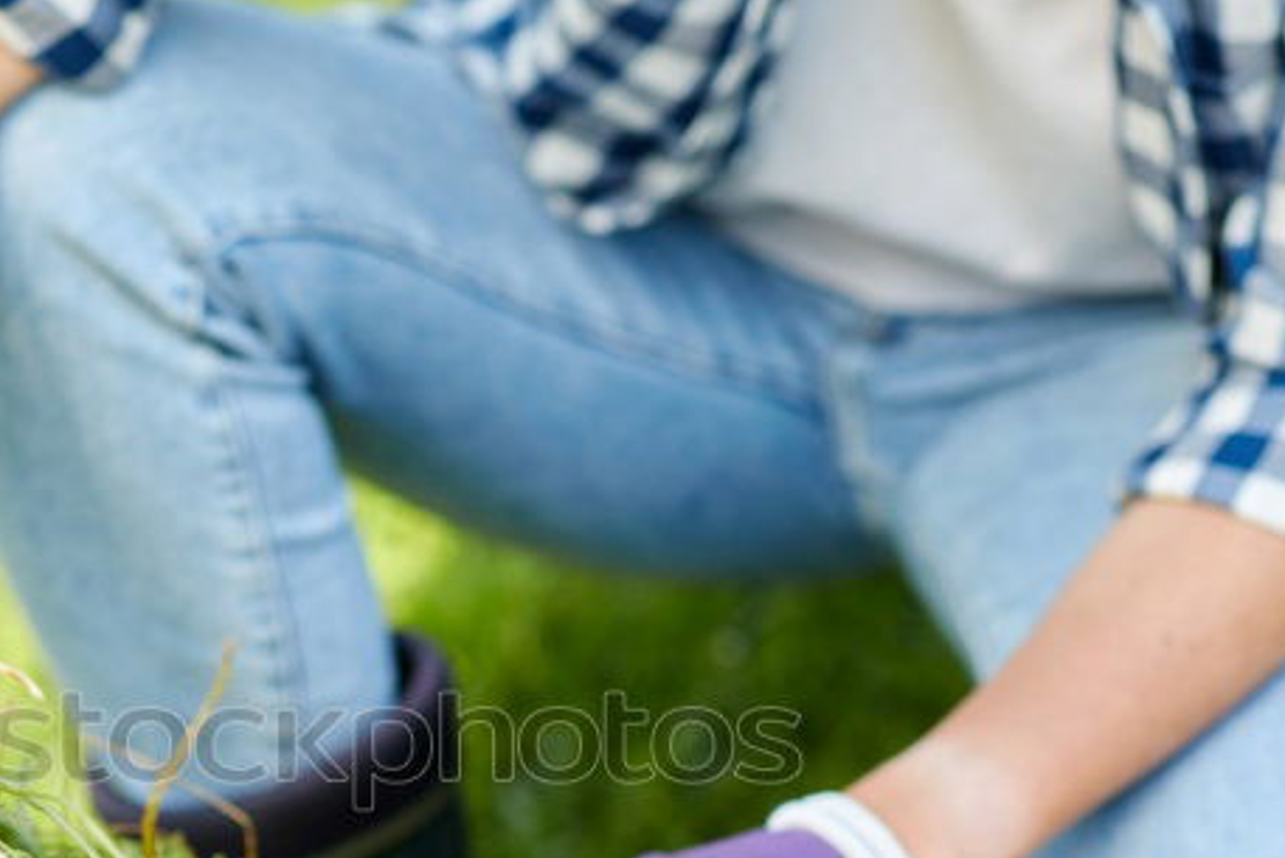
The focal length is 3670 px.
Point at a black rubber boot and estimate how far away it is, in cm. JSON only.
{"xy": [358, 825], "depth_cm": 123.6}
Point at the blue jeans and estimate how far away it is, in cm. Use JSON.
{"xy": [701, 448], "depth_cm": 136.5}
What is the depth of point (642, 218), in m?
1.347
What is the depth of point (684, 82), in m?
1.282
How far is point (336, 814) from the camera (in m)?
1.231
